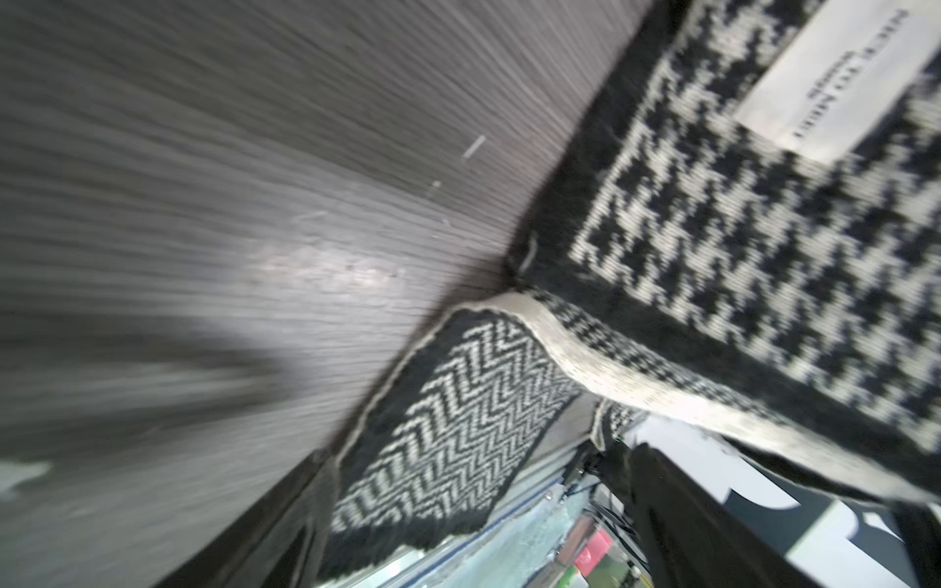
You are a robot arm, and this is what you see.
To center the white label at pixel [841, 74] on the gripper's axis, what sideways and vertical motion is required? The sideways and vertical offset from the gripper's axis to the white label at pixel [841, 74] is 13.8 centimeters right and 9.9 centimeters up.
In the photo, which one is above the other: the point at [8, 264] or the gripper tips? In the photo, the point at [8, 264] is above the gripper tips.
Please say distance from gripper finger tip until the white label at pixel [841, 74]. The fingertips are 18.9 centimeters from the white label at pixel [841, 74].
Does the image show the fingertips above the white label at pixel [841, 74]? No.
